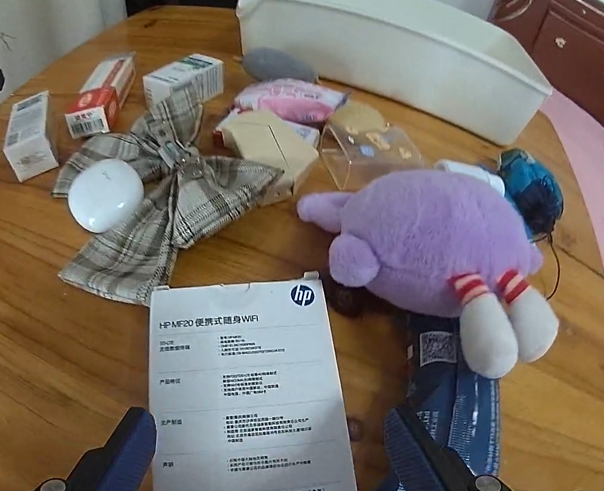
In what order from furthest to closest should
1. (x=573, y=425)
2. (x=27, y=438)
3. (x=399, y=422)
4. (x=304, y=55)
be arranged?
(x=304, y=55)
(x=573, y=425)
(x=27, y=438)
(x=399, y=422)

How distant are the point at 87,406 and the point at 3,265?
0.402 feet

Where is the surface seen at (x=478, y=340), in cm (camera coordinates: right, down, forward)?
(6.8, 3.3, 12.6)

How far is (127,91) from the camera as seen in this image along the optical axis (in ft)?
1.010

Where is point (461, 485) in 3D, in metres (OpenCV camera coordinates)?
(0.039, 0.053, 0.066)

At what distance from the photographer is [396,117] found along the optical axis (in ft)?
1.052

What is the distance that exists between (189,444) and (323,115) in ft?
0.734

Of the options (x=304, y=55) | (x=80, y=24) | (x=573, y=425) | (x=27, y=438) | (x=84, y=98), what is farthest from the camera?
(x=80, y=24)

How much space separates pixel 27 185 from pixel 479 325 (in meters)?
0.310

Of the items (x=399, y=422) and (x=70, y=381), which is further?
(x=70, y=381)

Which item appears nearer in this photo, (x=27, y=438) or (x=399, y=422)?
(x=399, y=422)

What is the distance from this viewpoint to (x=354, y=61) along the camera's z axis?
1.047ft

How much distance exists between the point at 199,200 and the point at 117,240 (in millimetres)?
58

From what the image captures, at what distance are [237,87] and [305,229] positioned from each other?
18.2 cm

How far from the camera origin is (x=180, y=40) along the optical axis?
1.305 ft

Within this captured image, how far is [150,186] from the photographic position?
0.222 m

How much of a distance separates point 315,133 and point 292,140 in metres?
0.036

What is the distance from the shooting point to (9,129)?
221 millimetres

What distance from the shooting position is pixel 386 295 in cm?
16.0

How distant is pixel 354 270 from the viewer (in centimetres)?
15.2

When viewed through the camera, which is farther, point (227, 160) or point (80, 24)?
point (80, 24)

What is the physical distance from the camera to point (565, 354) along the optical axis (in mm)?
207

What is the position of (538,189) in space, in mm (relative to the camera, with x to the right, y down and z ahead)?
(186, -53, 249)
